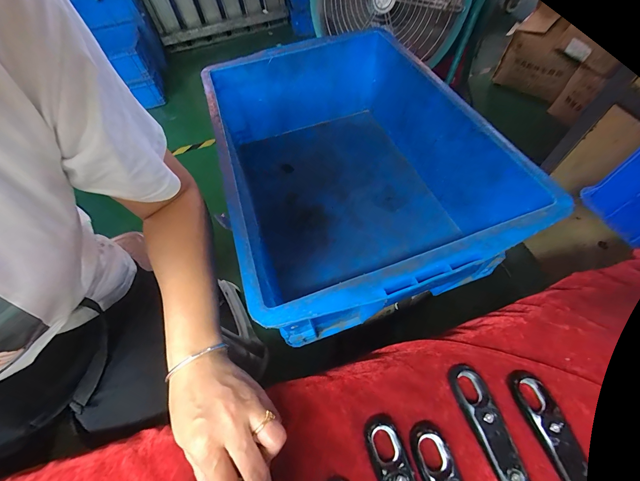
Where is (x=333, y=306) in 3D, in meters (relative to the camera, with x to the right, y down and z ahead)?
(0.012, 0.061, 0.252)

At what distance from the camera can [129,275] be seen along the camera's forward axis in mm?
411

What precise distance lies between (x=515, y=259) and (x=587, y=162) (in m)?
0.357

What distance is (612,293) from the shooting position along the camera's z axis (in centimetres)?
29.3

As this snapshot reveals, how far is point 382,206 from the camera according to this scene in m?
0.510

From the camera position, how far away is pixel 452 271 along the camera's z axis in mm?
259

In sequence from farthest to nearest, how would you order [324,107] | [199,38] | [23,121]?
[199,38]
[324,107]
[23,121]

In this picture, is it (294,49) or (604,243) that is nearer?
(294,49)

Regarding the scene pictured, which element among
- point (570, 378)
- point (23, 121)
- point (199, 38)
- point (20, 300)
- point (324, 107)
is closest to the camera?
point (23, 121)

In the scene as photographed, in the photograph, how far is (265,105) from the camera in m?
0.572

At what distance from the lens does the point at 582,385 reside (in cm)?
25.2

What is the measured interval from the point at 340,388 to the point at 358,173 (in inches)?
16.91

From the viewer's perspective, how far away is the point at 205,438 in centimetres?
20.6

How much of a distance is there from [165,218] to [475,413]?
1.244ft

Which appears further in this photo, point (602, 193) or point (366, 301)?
point (602, 193)

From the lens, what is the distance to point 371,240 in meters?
0.461

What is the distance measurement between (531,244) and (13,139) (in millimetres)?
1166

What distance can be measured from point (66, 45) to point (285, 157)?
44.2cm

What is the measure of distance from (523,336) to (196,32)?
2.921 metres

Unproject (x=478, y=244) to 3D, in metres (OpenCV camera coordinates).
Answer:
(0.156, 0.004, 0.268)

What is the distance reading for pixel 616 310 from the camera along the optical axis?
0.927ft

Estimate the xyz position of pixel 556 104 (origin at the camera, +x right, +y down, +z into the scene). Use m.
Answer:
(1.366, -0.784, 1.569)

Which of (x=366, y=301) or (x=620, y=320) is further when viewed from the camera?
(x=620, y=320)
